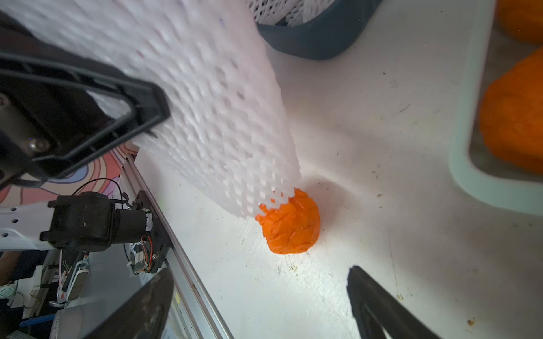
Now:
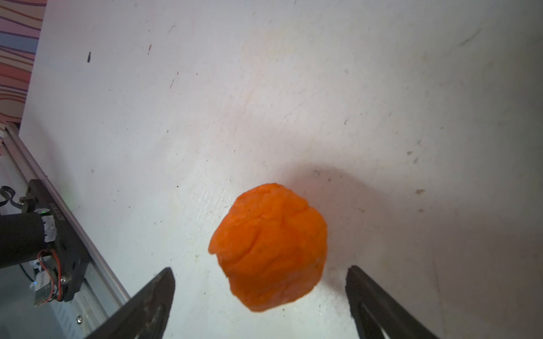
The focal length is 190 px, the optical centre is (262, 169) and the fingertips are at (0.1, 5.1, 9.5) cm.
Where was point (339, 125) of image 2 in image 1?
[333, 156]
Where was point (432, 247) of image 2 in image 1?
[387, 229]
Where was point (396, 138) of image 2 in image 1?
[365, 163]
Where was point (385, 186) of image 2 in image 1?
[360, 192]
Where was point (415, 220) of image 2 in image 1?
[377, 212]
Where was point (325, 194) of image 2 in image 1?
[325, 198]
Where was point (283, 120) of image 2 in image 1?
[303, 153]
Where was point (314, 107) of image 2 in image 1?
[319, 145]
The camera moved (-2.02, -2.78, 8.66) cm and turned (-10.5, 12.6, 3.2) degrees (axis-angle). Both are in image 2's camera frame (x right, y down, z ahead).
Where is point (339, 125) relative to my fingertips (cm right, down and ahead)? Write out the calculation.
Same point in image 1: (333, 156)
Lens distortion: small
With the camera's turn undone = (333, 156) rotated by (10.5, -12.6, -3.2) degrees = (288, 119)
Disparity in x = 288 - 339 = -51 px
Pixels from centre = 288 - 262 = 26 px
Depth = (focal length · move right - pixels from centre · move ahead) / disparity = (190 · (-2.02) - 26 · 8.66) / (-51) = (-383.8 - 225.16) / (-51) = -608.96 / (-51) = 11.9 cm
Right of the camera ≈ 4.9 cm
Down from the camera ≈ -2.6 cm
Offset = (right, down, depth) - fingertips = (4.9, -2.6, 11.9) - (0.1, 5.1, 9.5) = (4.8, -7.7, 2.4) cm
If I closed now, would that point be between the fingertips? no
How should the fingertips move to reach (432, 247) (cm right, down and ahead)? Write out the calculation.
Same point in image 1: (387, 229)
Lens distortion: small
With the camera's turn undone = (387, 229) rotated by (10.5, -12.6, -3.2) degrees = (333, 183)
Disparity in x = 333 - 432 = -99 px
Pixels from centre = 333 - 262 = 71 px
Depth = (focal length · move right - pixels from centre · move ahead) / disparity = (190 · (-2.02) - 71 · 8.66) / (-99) = (-383.8 - 614.86) / (-99) = -998.66 / (-99) = 10.1 cm
Right of the camera ≈ 9.1 cm
Down from the camera ≈ 3.9 cm
Offset = (right, down, depth) - fingertips = (9.1, 3.9, 10.1) - (0.1, 5.1, 9.5) = (9.0, -1.2, 0.6) cm
If I closed now, would that point be between the fingertips? no
